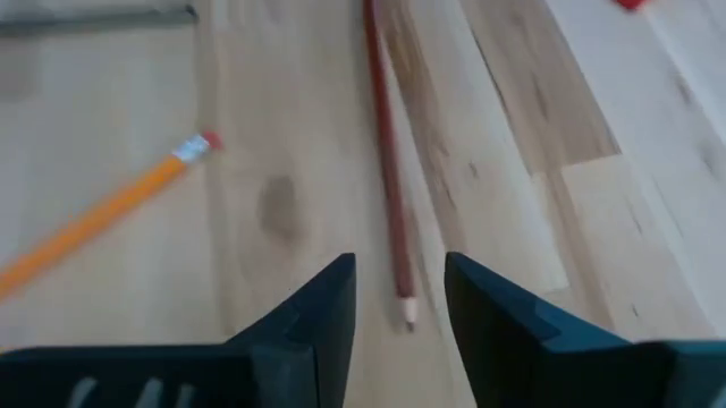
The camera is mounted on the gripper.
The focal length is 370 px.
Tool tip moves 16 centimetres along its heading. Still short of the brown pencil seen at (387,142) afterwards? Return a boolean.
False
Move the jaws to point at the brown pencil seen at (387,142): how far each way? Round it.
0 centimetres to the left, 2 centimetres up.
